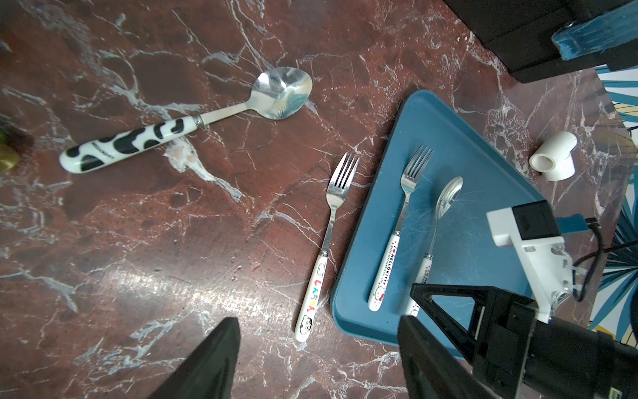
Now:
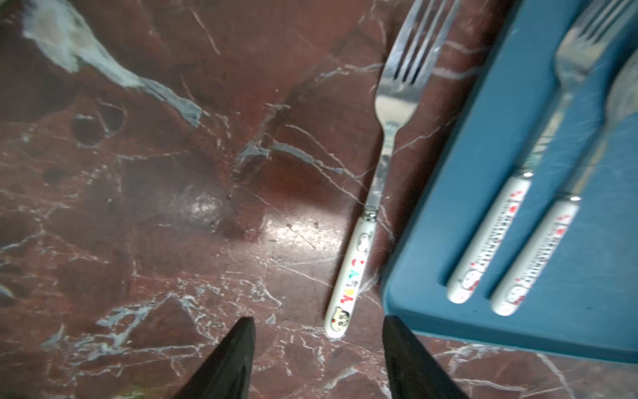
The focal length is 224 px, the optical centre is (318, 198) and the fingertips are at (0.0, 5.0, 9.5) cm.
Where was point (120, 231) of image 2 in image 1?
[174, 261]
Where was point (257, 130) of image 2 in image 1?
[267, 205]
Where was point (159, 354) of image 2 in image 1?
[169, 366]
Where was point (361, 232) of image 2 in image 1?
[319, 263]
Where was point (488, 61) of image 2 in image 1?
[373, 180]
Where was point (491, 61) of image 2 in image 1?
[374, 180]
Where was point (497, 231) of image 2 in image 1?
[388, 263]
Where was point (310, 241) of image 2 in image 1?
[290, 270]
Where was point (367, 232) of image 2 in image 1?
[322, 263]
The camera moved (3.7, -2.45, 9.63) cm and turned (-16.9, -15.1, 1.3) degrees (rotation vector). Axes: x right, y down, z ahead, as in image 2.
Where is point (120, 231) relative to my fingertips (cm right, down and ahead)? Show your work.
In image 1: (174, 261)
Lens distortion: small
Corrected for the turn = (174, 261) rotated by (16.9, 15.1, -1.3) degrees = (251, 192)
Shift in x = 251 - 120 = 131 px
Pixels from centre = 251 - 318 = -67 px
Depth = (focal length * move right - pixels from centre * move ahead) / shift = (224 * 3.7 - (-67) * 9.63) / 131 = (828.8 - (-645.21)) / 131 = 1474.01 / 131 = 11.3 cm
Right of the camera ≈ -10.0 cm
Down from the camera ≈ 1.5 cm
Offset = (right, down, depth) - fingertips = (-10.0, 1.5, 11.3) - (0.0, 5.0, 9.5) = (-10.0, -3.5, 1.8) cm
Would closing now pinch that exact spot? no
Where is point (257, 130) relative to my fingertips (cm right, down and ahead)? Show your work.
In image 1: (267, 205)
Lens distortion: small
Corrected for the turn = (267, 205) rotated by (16.9, 15.1, -1.3) degrees = (326, 138)
Shift in x = 326 - 257 = 69 px
Pixels from centre = 326 - 318 = 8 px
Depth = (focal length * move right - pixels from centre * move ahead) / shift = (224 * 3.7 - 8 * 9.63) / 69 = (828.8 - 77.04) / 69 = 751.76 / 69 = 10.9 cm
Right of the camera ≈ -3.0 cm
Down from the camera ≈ -3.1 cm
Offset = (right, down, depth) - fingertips = (-3.0, -3.1, 10.9) - (0.0, 5.0, 9.5) = (-3.0, -8.1, 1.4) cm
Would closing now pinch that exact spot? no
